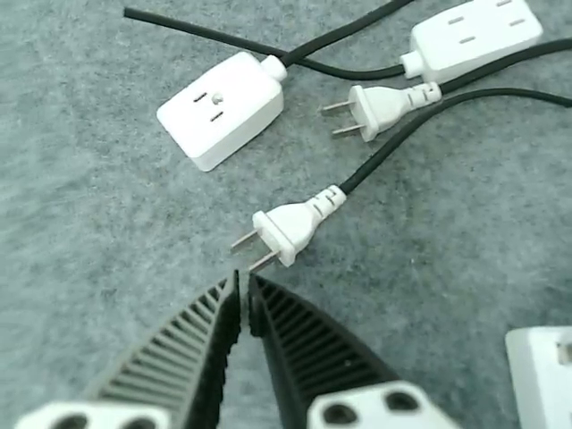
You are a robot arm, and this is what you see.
How far is the spot at 424,112 to the white three-hole socket at 224,109? Reply in plain English.

Taking depth into account, the spot at 424,112 and the white three-hole socket at 224,109 are 8.0 cm apart.

please estimate depth for the spot at 156,246
Reply in plain English.

The camera is separated from the spot at 156,246 by 15.1 cm.

depth from camera for the longer white socket at 469,37
Reply in plain English.

The scene depth at the longer white socket at 469,37 is 15.8 cm.

How far from the camera would you say the spot at 518,260 is? Reply in plain English.

The z-distance from the camera to the spot at 518,260 is 15.3 cm.

Is it more than 35 cm from the camera to the white three-hole socket at 224,109?

No.

What distance separates the spot at 438,77 from the longer white socket at 469,37? Reply in plain English.

A straight line from the spot at 438,77 to the longer white socket at 469,37 would be 1.8 cm long.

How much distance separates the camera from the spot at 65,314? Reply in plain English.

Looking through the camera, the spot at 65,314 is about 14.5 cm away.

